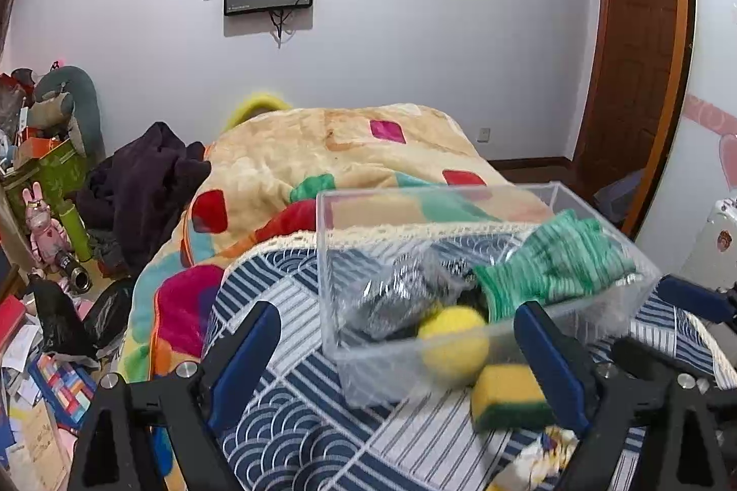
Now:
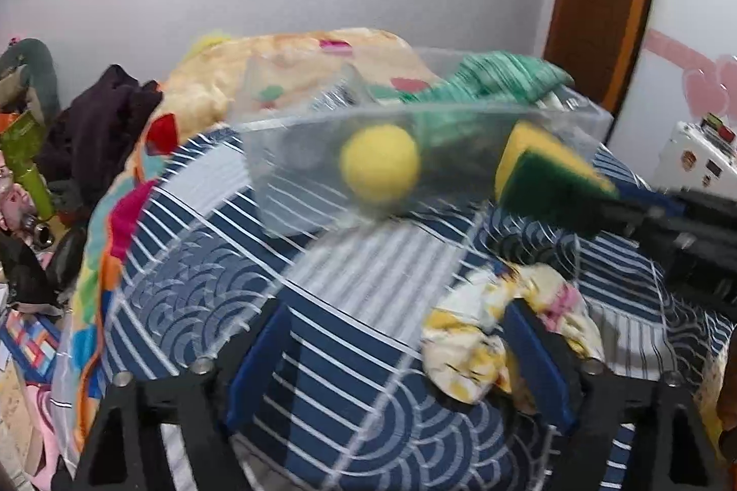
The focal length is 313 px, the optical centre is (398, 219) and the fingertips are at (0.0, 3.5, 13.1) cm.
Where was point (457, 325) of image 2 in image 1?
out of view
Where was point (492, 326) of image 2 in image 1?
[533, 489]
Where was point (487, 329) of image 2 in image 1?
out of view
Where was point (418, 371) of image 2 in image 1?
out of view
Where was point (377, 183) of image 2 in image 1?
[453, 373]
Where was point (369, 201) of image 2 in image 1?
[442, 380]
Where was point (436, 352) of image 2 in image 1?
out of view
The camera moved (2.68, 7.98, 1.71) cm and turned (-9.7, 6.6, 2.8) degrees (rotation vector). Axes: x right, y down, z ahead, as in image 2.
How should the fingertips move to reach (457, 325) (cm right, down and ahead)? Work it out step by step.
Same point in image 1: out of view, so can't triangulate
Depth ≈ 11.9 cm
Right of the camera ≈ 2.4 cm
Down from the camera ≈ 4.2 cm
From the fingertips = (right, down, depth) − fingertips = (2.4, 4.2, 11.9) − (0.0, 3.5, 13.1) = (2.4, 0.7, -1.2) cm
Between the fingers? maybe
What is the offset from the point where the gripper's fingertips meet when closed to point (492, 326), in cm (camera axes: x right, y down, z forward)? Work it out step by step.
Same point in image 1: (533, 489)
Lens distortion: too large to triangulate
Depth ≈ 11.7 cm
Right of the camera ≈ 3.8 cm
Down from the camera ≈ 4.3 cm
From the fingertips = (right, down, depth) − fingertips = (3.8, 4.3, 11.7) − (0.0, 3.5, 13.1) = (3.8, 0.8, -1.4) cm
Between the fingers? maybe
